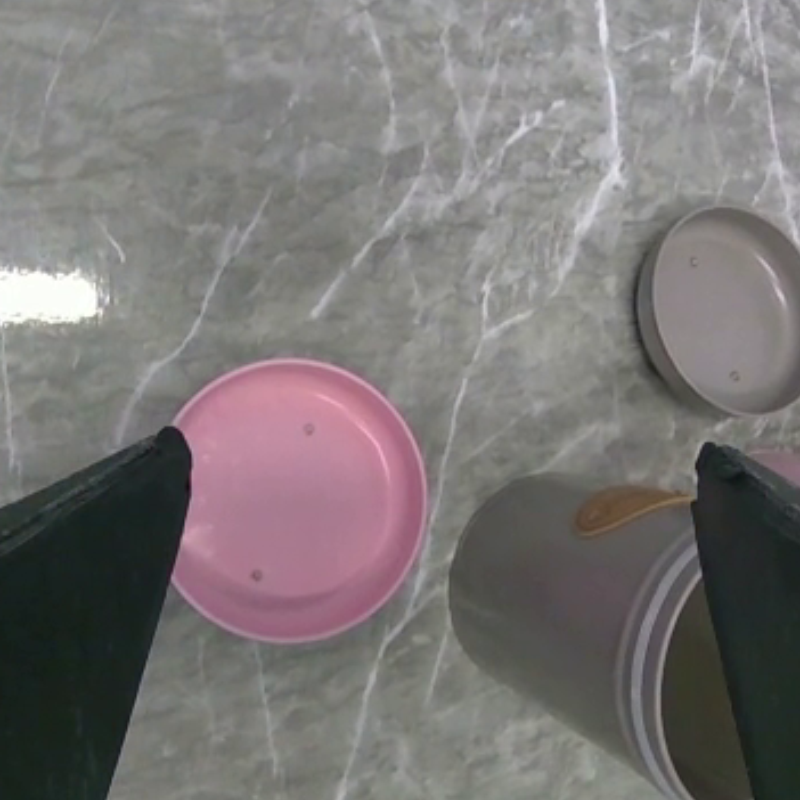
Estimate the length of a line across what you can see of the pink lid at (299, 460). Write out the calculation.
Actual span ≈ 11.3 cm
Endpoints: (299, 361), (299, 641)
Span in pixels = 641 - 361 = 280 px
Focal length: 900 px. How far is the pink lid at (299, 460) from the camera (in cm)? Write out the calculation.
Distance = focal length * actual span / span in pixels = 900 * 11.3 / 280 = 36.3 cm
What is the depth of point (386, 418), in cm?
38.6
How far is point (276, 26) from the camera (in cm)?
38.4
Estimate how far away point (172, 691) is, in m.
0.363
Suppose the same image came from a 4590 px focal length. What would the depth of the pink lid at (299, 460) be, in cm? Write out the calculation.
Distance = focal length * actual span / span in pixels = 4590 * 11.3 / 280 = 185.2 cm
